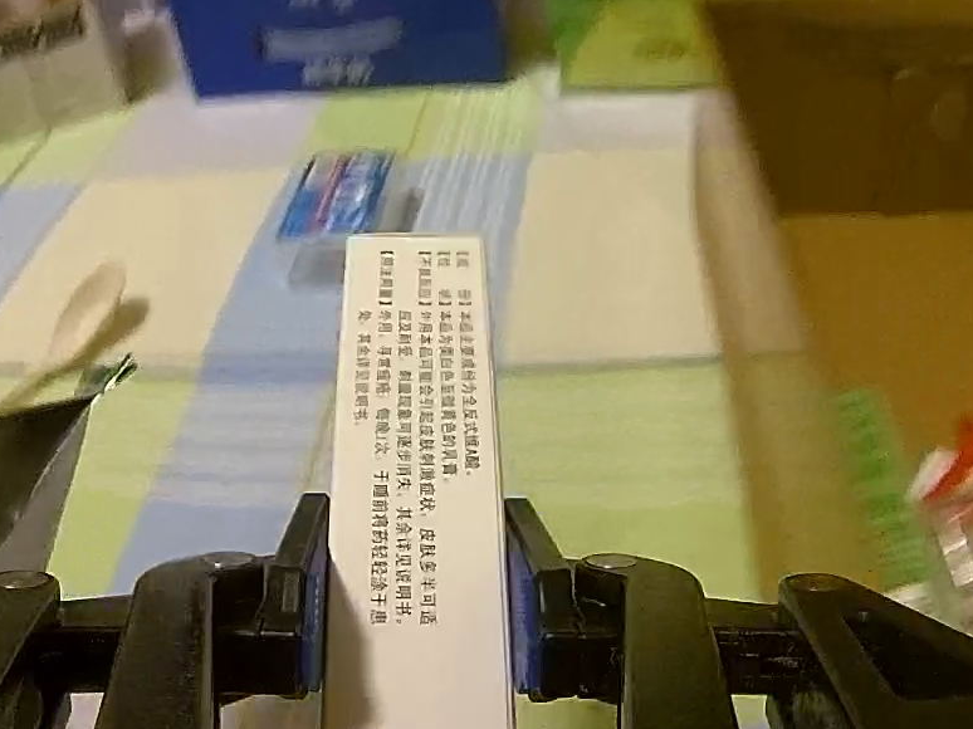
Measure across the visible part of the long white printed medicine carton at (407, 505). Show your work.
Real span ≈ 2.3 cm
Edge pixels: (331, 505), (503, 505)
Apparent span = 503 - 331 = 172 px
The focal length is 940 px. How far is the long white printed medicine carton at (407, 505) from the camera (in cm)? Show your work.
Depth = focal length · real span / apparent span = 940 · 2.3 / 172 = 12.6 cm
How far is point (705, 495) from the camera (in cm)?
34.1
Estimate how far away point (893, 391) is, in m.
0.36
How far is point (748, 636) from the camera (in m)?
0.09
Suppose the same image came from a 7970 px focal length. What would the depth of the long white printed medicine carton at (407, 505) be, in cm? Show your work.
Depth = focal length · real span / apparent span = 7970 · 2.3 / 172 = 106.6 cm
